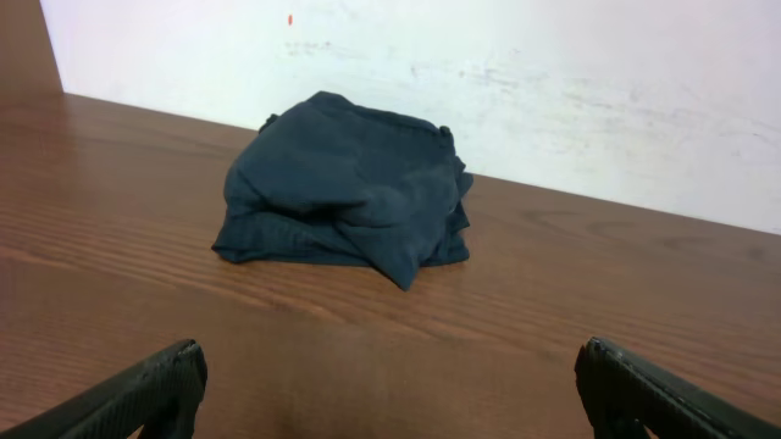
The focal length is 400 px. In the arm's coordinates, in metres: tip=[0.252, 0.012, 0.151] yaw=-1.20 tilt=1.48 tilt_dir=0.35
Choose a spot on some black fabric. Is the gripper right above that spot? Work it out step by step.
Black fabric: pixel (348, 182)
Going straight down, the gripper lands: below the image
Gap right in the image ~ -0.024 m
Gap up in the image ~ 0.250 m
Image right, in the arm's axes = (cos(yaw), sin(yaw)) = (cos(-1.20), sin(-1.20)) = (0.362, -0.932)
Image up, in the arm's axes = (-sin(yaw), cos(yaw)) = (0.932, 0.362)
Move = gap right * image right + gap up * image up = -0.024 * (0.362, -0.932) + 0.250 * (0.932, 0.362) = (0.224, 0.113) m
Goal = tip + move = (0.252, 0.012) + (0.224, 0.113) = (0.476, 0.125) m
Length of the move = sqrt(0.224**2 + 0.113**2) = 0.251 m
Lined up (within 0.02 m)? 0.251 >= 0.02, so no
